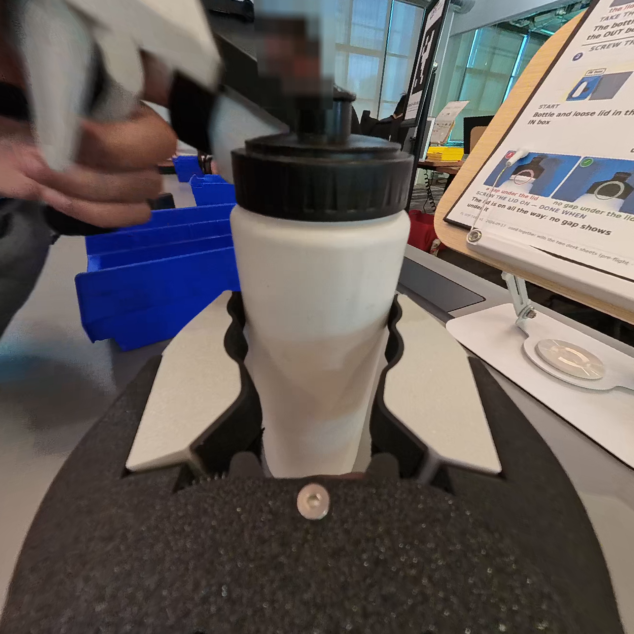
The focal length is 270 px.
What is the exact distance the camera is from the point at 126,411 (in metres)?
0.069

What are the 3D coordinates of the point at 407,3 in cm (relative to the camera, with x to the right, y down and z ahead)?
(149.6, -518.8, 440.6)

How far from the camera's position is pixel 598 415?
0.802 ft

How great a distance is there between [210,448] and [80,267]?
575 millimetres

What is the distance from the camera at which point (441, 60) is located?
484.3 cm

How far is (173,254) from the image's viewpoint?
446 millimetres

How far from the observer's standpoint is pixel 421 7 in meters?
4.386

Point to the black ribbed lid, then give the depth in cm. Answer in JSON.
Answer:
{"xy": [322, 182], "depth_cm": 7.4}

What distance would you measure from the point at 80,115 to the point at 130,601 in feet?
0.358

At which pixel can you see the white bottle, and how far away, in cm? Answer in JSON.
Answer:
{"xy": [319, 301], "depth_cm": 9.2}

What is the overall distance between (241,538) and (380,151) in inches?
3.83

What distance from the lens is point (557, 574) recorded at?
0.145ft

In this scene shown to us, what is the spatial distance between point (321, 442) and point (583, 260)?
0.236 metres

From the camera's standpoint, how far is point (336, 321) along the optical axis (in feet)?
0.321

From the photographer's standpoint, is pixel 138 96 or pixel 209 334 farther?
pixel 138 96

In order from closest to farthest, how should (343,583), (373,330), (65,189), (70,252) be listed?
(343,583), (373,330), (65,189), (70,252)

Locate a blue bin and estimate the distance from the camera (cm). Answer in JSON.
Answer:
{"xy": [154, 271], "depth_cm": 26.1}

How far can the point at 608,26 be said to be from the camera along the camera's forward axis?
22.5cm

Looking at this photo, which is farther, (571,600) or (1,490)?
(1,490)

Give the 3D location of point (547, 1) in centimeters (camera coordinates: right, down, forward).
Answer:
(300.1, -410.4, 345.6)
